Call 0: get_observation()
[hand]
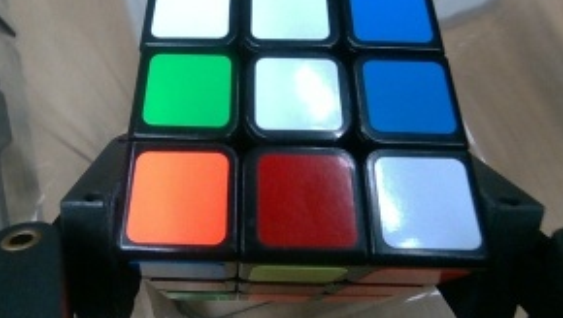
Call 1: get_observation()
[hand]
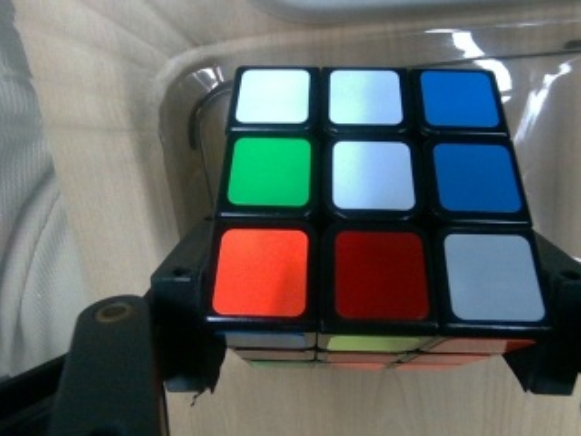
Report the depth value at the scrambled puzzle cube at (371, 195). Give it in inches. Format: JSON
{"value_in": 2.9}
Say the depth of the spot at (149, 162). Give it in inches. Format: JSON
{"value_in": 6.3}
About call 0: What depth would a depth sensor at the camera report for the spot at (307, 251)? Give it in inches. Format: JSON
{"value_in": 2.7}
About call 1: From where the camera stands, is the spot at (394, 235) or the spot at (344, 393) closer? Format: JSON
{"value": "spot at (394, 235)"}
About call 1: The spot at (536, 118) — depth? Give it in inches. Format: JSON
{"value_in": 5.9}
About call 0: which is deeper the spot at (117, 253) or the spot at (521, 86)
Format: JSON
{"value": "spot at (521, 86)"}
